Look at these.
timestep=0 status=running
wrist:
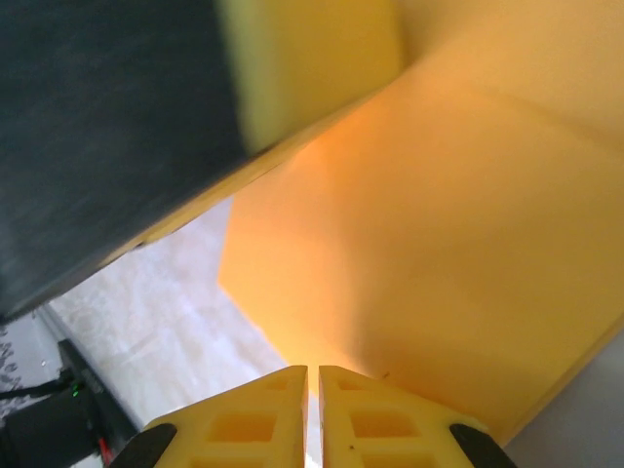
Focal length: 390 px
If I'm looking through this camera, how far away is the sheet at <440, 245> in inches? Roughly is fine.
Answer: Along the camera's viewing axis, the sheet at <440, 245> is 3 inches out.
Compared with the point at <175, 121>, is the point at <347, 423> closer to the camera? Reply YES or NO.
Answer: NO
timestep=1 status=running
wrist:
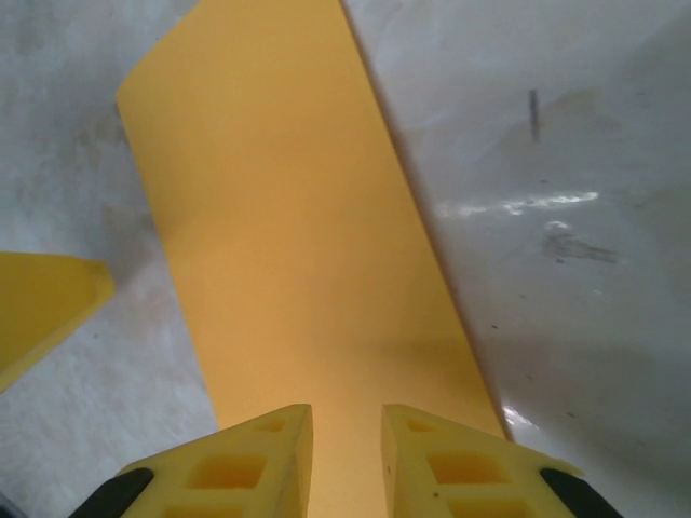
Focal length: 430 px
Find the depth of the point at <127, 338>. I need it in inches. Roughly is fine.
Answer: The picture puts the point at <127, 338> at a depth of 8 inches.
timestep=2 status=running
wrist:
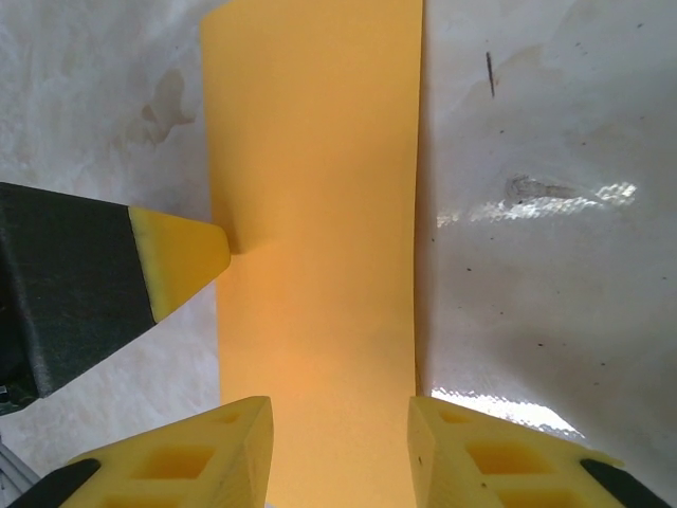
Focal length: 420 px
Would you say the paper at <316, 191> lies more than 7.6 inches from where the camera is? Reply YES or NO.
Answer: NO
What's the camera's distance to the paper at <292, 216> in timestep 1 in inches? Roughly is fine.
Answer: The range from the camera to the paper at <292, 216> in timestep 1 is 5 inches.
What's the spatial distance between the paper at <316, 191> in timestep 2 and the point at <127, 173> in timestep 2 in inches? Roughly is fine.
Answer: The estimated distance from the point at <127, 173> in timestep 2 to the paper at <316, 191> in timestep 2 is 5 inches.
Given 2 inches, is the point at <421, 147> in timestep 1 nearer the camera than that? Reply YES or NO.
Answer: NO
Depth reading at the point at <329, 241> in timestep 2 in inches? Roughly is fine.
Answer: The z-distance from the camera to the point at <329, 241> in timestep 2 is 5 inches.
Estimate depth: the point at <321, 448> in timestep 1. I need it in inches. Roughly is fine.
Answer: The depth of the point at <321, 448> in timestep 1 is 5 inches.
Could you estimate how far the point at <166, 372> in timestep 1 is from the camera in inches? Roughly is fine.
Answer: The distance from the camera to the point at <166, 372> in timestep 1 is 7 inches.
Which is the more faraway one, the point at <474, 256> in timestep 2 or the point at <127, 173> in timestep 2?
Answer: For the point at <474, 256> in timestep 2 versus the point at <127, 173> in timestep 2, the deeper object is the point at <127, 173> in timestep 2.
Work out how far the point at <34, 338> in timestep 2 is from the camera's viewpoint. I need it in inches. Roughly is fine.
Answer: The camera sees the point at <34, 338> in timestep 2 at a depth of 4 inches.
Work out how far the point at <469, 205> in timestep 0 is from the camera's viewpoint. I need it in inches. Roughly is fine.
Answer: Seen from the camera, the point at <469, 205> in timestep 0 lies at a depth of 3 inches.
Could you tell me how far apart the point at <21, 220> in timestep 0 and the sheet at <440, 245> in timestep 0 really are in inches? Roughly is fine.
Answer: The distance separating the point at <21, 220> in timestep 0 and the sheet at <440, 245> in timestep 0 is roughly 3 inches.
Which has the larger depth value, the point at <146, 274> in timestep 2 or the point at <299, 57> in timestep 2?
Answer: Comparing how far the point at <146, 274> in timestep 2 and the point at <299, 57> in timestep 2 are from the camera, the farther is the point at <299, 57> in timestep 2.
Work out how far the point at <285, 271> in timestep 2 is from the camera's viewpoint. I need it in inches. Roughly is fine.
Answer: The point at <285, 271> in timestep 2 appears at a camera distance of 6 inches.
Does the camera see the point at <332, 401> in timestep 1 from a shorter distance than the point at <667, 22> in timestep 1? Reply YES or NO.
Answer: NO
